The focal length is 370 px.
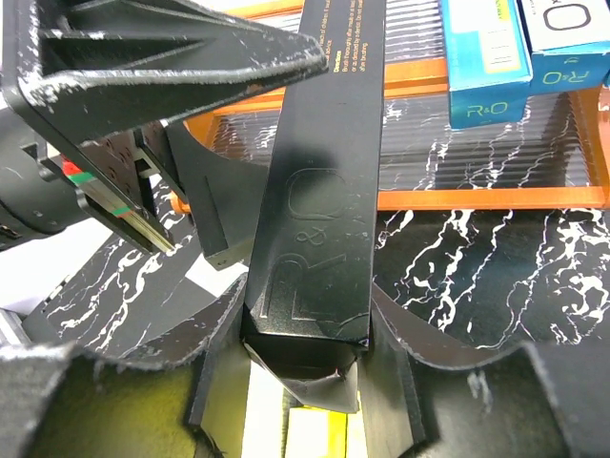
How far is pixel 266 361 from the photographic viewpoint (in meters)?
0.119

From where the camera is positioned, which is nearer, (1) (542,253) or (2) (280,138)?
(2) (280,138)

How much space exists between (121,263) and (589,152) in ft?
1.899

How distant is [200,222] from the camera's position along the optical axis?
205mm

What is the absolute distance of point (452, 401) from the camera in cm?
4.6

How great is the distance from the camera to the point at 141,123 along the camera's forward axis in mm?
112

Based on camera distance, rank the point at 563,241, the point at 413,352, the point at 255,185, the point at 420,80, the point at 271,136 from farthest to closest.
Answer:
1. the point at 271,136
2. the point at 563,241
3. the point at 420,80
4. the point at 255,185
5. the point at 413,352

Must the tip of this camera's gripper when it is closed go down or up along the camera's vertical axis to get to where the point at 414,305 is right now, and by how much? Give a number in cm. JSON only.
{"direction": "down", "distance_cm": 5.4}

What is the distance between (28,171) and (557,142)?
47.9cm

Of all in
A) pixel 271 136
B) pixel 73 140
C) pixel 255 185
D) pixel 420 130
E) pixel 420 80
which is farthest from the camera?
pixel 271 136

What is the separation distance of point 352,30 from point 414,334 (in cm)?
13.6

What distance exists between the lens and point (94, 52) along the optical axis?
0.110m

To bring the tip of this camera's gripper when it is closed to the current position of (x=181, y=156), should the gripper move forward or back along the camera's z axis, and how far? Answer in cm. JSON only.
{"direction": "forward", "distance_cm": 7.5}

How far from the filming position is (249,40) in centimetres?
11.7

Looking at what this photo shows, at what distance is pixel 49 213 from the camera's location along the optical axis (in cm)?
15.9

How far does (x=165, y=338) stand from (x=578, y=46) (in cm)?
28.2

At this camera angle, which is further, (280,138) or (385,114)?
(385,114)

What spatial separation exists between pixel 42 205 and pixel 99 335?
37.0cm

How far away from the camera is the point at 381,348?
7.6 centimetres

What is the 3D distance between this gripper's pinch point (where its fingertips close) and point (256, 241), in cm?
3.8

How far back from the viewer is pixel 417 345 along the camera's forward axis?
0.251 ft

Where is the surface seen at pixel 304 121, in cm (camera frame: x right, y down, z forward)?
(-0.2, -4.2, 14.0)

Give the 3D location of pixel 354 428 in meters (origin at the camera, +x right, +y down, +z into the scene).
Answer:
(0.038, 0.164, 0.310)

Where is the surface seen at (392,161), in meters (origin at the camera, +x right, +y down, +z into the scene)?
(0.103, -0.088, 0.462)

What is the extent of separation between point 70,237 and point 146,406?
609mm

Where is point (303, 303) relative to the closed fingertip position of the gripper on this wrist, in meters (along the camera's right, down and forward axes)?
(0.000, 0.001, -0.042)

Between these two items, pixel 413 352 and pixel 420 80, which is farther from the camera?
pixel 420 80
